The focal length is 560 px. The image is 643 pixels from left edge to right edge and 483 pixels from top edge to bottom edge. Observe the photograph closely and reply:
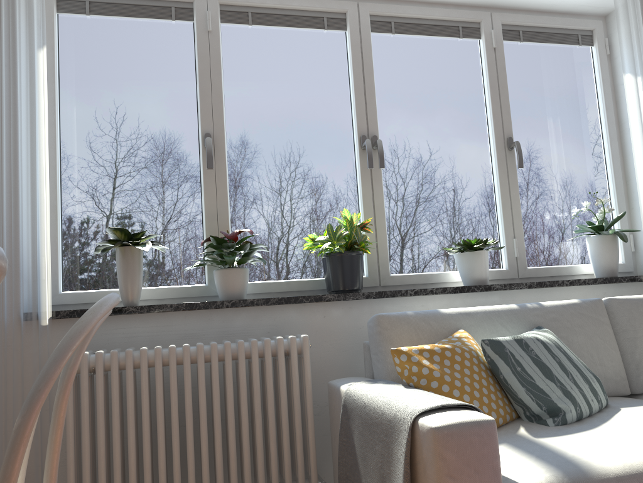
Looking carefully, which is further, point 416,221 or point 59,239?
point 416,221

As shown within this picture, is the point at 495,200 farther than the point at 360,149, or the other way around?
the point at 495,200

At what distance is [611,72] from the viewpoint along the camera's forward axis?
319cm

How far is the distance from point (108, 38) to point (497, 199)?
206 cm

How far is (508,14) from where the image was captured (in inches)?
120

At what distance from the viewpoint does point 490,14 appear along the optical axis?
302cm

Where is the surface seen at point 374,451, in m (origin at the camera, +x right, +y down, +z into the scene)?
(0.15, 0.56, 1.57)

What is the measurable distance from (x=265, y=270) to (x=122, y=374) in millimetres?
802

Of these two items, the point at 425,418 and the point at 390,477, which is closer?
the point at 425,418

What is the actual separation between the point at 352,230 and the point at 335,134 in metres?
0.57

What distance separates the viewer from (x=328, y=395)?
2.34 m

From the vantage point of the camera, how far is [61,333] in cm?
212

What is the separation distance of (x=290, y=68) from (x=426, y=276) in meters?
1.22

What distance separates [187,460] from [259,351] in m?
0.45

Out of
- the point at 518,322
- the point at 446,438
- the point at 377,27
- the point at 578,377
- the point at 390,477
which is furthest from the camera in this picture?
the point at 377,27

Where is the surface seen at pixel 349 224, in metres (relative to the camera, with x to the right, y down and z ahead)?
(0.13, -0.12, 2.49)

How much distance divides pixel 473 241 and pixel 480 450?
1.53 metres

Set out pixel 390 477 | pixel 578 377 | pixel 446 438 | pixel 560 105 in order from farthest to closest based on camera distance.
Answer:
pixel 560 105 > pixel 578 377 > pixel 390 477 > pixel 446 438

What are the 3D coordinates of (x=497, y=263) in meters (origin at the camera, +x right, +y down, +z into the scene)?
(0.92, 0.07, 2.90)

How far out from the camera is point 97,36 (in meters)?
2.54

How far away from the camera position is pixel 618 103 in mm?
3151

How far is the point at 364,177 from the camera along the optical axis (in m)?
2.73

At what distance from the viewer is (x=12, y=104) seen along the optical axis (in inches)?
83.0
